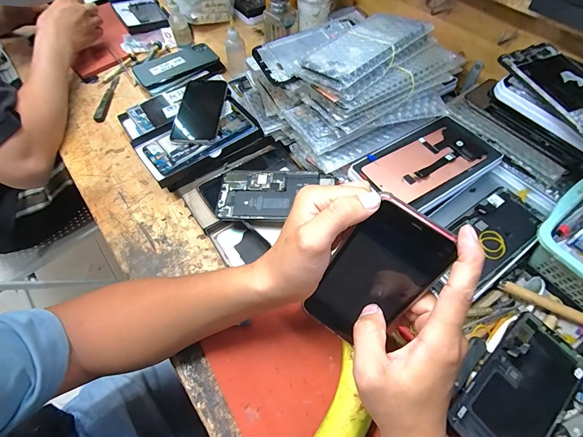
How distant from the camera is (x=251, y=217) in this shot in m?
0.397

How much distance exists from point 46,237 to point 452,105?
0.872m

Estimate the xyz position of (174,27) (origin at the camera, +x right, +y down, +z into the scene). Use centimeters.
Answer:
(-22.8, -37.3, 61.2)

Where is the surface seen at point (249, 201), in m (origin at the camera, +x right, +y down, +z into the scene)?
(-0.054, -0.021, 0.405)

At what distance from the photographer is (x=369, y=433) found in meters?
0.304

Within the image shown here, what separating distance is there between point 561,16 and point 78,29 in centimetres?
70.5

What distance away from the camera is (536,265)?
37.0 centimetres

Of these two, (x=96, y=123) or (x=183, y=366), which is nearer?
(x=183, y=366)

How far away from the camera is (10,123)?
1.383 ft

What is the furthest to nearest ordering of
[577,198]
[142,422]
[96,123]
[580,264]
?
[96,123], [142,422], [577,198], [580,264]

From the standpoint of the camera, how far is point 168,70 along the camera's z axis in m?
0.581

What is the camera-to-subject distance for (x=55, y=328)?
0.299 m

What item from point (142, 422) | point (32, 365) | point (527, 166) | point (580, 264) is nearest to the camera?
point (32, 365)

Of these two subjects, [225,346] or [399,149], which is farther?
[399,149]

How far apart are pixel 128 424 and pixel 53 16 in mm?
681

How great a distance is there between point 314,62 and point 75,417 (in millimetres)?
582

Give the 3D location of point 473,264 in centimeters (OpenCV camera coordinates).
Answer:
(12.3, 3.1, 21.3)

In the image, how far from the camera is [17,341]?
0.271 metres

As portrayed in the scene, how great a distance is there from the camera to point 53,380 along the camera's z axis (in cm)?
28.4

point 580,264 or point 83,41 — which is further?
point 83,41

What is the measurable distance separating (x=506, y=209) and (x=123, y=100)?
0.642 meters

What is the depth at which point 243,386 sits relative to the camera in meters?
0.326

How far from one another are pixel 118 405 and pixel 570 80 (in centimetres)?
71.6
